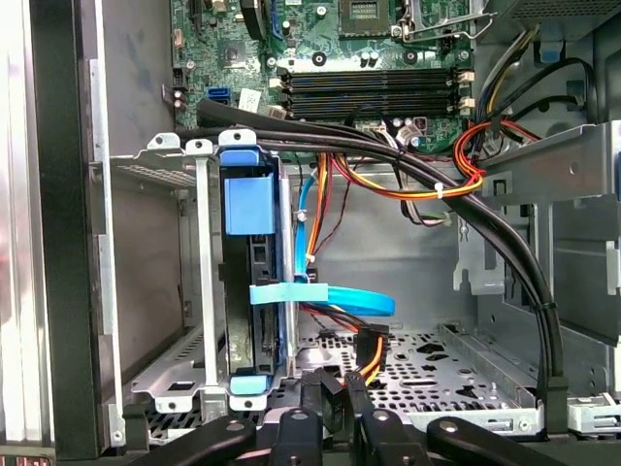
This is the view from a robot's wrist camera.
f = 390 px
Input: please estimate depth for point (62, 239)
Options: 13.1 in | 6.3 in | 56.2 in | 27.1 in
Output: 6.3 in
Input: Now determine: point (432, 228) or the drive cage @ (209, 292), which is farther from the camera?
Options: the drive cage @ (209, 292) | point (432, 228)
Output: point (432, 228)
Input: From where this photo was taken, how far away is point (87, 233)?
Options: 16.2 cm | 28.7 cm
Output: 16.2 cm
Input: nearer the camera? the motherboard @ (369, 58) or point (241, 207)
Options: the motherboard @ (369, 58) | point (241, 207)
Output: point (241, 207)
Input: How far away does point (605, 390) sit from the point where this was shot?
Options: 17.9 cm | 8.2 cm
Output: 17.9 cm
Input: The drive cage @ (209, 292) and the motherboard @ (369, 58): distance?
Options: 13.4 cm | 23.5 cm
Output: 23.5 cm
